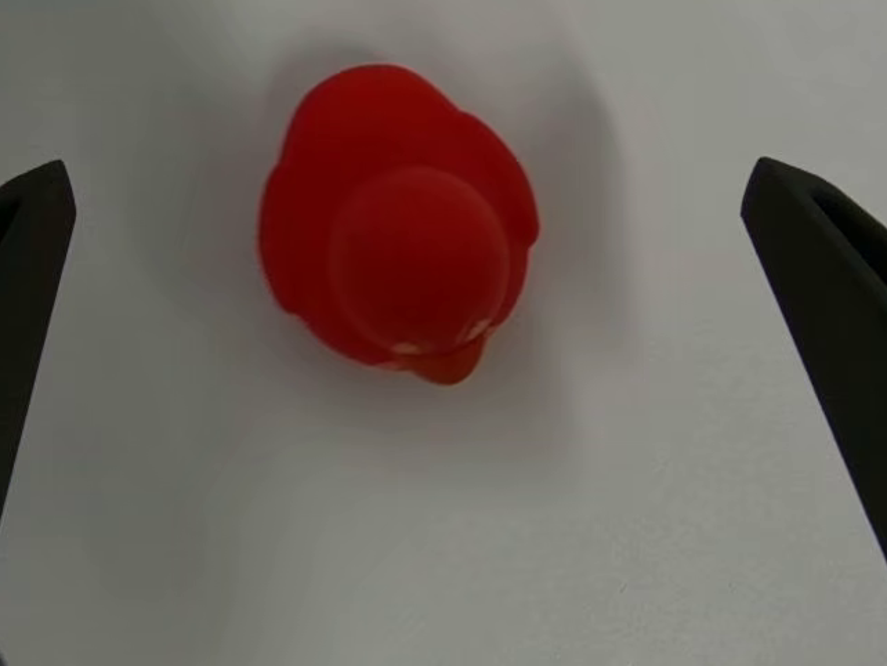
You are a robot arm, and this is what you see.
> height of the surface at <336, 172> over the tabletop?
~2.8 centimeters.
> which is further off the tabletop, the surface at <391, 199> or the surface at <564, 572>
The surface at <391, 199>.
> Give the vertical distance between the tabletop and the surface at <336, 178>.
~2.9 centimeters.
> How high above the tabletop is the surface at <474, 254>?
~3.9 centimeters.
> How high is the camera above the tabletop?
~17.1 centimeters.
